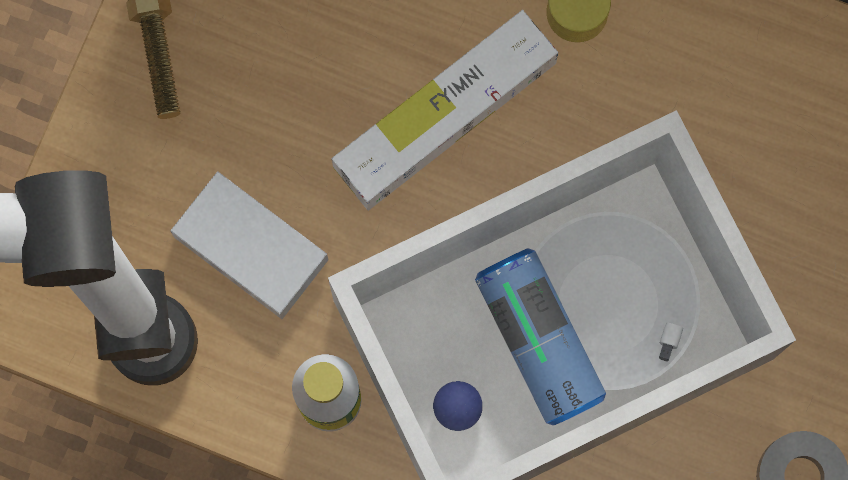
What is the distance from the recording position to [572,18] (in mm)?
1919

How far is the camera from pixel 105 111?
6.370ft

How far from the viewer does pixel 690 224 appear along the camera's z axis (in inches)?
74.92

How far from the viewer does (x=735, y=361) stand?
1.784 meters

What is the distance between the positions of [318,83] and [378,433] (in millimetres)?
295

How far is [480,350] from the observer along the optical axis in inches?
74.95

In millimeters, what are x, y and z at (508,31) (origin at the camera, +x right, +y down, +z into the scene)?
(69, -170, 1913)

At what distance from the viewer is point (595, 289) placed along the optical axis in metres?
1.908

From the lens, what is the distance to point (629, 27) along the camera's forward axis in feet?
6.412

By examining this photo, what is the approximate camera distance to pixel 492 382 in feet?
6.230

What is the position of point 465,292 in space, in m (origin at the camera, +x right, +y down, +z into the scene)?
(0.034, 0.043, 1.912)

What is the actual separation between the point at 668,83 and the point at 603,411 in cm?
27.9

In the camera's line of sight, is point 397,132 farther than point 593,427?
Yes

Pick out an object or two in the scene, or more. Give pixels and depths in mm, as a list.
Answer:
- plate [622,292]: 1908 mm
- box [445,110]: 1901 mm

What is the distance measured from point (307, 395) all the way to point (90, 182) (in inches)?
17.17

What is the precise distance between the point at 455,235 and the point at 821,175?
13.13 inches
